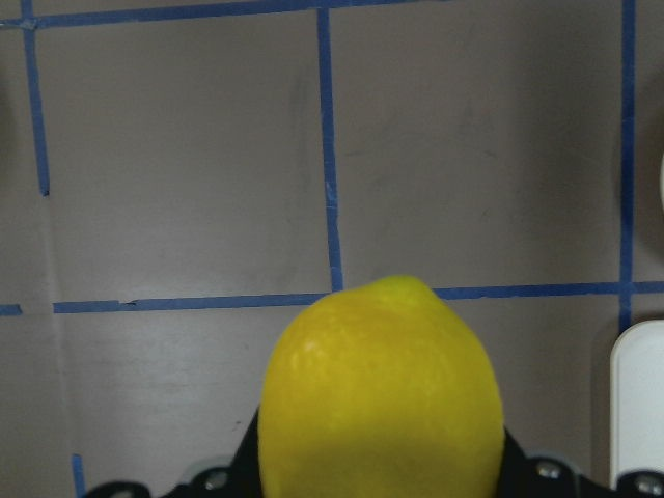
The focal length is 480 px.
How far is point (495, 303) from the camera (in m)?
0.403
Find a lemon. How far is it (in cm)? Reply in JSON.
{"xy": [381, 407], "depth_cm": 10.9}
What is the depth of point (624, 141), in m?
0.382
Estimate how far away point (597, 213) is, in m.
0.390
